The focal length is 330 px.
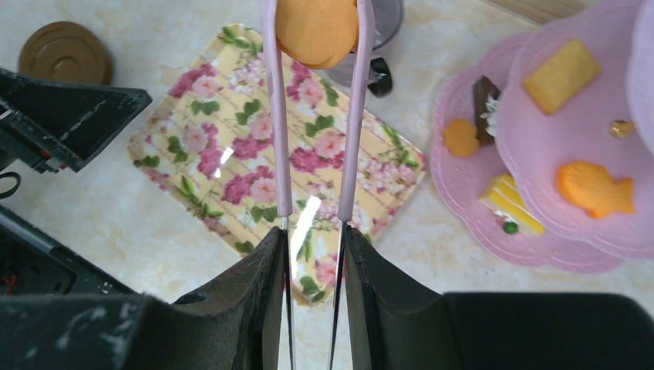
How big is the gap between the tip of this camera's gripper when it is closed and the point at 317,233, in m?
0.226

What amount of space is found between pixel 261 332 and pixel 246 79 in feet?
1.251

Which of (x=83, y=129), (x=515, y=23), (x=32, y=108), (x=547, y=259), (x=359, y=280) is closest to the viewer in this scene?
(x=359, y=280)

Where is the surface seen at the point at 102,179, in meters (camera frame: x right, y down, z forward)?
(-0.274, -0.009, 0.403)

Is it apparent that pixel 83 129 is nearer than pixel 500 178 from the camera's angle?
Yes

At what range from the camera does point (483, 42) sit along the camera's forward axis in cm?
38.9

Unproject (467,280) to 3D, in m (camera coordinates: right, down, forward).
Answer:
(0.151, 0.100, 0.358)

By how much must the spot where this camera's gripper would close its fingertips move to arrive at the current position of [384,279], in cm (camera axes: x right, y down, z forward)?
(1.9, 0.3, -6.3)

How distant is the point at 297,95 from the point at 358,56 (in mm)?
270

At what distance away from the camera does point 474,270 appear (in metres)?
0.359

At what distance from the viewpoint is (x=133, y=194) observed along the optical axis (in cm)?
39.8

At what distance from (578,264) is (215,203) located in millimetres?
391

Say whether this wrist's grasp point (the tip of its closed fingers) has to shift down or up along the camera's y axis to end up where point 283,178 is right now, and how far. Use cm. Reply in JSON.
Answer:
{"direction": "up", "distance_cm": 2.4}

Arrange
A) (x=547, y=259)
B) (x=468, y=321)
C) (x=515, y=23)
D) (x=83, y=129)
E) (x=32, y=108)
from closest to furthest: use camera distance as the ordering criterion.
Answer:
(x=468, y=321)
(x=32, y=108)
(x=83, y=129)
(x=547, y=259)
(x=515, y=23)

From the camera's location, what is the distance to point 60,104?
9.57 inches

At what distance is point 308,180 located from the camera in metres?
0.380

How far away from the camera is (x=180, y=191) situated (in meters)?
0.390

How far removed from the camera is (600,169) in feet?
0.827

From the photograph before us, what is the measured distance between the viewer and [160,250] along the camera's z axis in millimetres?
387

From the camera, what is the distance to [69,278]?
381 millimetres

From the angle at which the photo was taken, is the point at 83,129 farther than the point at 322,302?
No

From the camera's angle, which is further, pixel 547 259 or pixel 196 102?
pixel 196 102

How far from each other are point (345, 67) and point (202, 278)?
283mm

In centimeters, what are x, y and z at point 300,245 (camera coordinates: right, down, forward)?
(-3.0, 6.5, 37.3)

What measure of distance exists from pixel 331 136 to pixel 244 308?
1.100 feet

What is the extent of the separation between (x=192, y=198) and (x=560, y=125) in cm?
37.0

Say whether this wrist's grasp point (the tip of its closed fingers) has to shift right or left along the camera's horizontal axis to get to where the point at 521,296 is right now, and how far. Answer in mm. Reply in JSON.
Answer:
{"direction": "right", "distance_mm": 24}
